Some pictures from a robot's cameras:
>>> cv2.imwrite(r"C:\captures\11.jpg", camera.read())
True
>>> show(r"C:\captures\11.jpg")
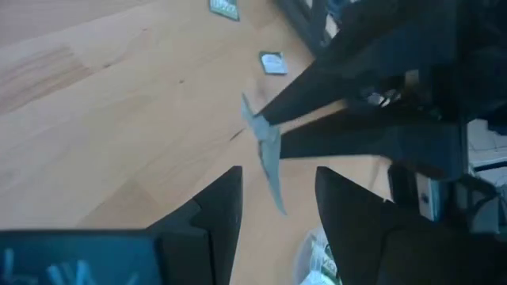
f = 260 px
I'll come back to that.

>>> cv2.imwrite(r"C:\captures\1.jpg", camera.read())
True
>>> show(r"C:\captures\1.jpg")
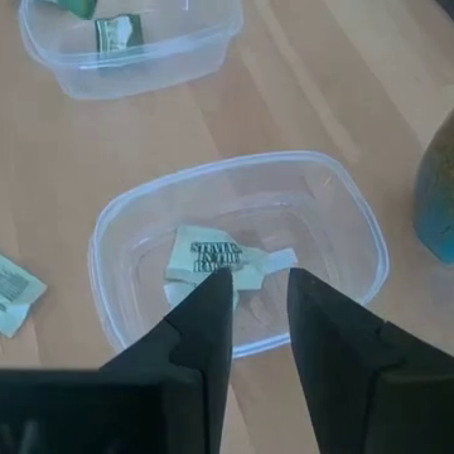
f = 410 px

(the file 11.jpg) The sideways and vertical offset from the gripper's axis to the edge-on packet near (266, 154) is 0.5 centimeters left and 1.1 centimeters up.
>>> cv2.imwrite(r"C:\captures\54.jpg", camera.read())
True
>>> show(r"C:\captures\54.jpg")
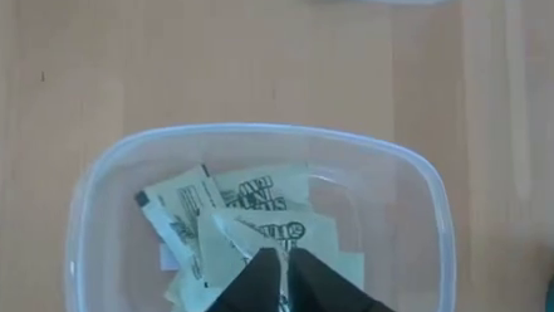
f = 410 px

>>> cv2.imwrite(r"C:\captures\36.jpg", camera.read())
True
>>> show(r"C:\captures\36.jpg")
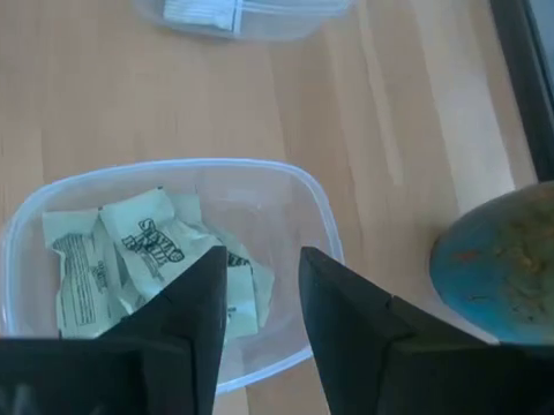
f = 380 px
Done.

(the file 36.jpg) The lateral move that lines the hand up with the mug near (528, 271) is 13.7 centimeters right.
